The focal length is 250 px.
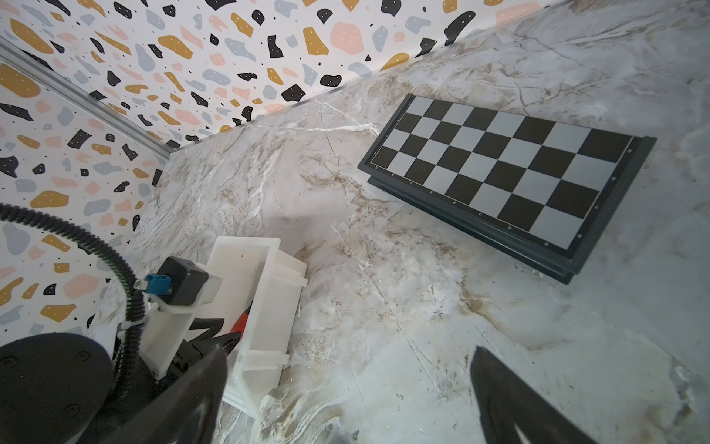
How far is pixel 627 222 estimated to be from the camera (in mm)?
217

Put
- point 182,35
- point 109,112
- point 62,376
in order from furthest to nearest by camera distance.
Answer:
point 109,112 > point 182,35 > point 62,376

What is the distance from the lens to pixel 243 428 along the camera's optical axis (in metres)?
0.308

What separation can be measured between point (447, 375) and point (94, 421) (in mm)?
282

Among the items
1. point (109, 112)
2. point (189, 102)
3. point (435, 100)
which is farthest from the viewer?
point (109, 112)

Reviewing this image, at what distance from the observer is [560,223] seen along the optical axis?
0.208 meters

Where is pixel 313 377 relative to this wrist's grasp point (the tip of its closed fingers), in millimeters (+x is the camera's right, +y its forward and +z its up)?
(-44, 198, -122)

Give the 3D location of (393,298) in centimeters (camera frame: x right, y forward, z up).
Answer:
(5.0, 28.7, -8.4)

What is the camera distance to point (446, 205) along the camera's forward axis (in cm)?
25.9

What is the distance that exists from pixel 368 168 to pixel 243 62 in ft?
1.305

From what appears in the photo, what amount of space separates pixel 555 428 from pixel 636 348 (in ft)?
0.703

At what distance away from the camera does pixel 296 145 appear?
0.493m

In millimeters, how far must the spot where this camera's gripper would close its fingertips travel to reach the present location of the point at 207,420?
51

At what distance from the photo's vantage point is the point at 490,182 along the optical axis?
249 millimetres

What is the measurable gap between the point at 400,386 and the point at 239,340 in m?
0.222

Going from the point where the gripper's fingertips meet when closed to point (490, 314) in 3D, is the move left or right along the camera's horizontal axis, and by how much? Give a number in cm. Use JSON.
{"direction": "right", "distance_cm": 13.4}

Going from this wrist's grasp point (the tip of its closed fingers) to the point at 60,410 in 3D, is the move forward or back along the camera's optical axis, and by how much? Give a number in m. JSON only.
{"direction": "forward", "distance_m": 0.033}

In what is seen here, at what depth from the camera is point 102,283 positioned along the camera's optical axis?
669 millimetres

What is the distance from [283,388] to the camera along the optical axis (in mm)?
304

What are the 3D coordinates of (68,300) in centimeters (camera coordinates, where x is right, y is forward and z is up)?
(-69.5, 61.3, -18.4)

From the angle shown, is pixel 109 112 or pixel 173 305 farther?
pixel 109 112

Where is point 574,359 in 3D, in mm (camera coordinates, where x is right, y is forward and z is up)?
(181, 200, -105)

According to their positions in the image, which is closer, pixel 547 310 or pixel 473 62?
pixel 547 310

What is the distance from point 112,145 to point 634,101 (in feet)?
3.496

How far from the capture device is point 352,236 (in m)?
0.347

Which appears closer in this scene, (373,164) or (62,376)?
(62,376)

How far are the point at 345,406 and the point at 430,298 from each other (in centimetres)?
14.0
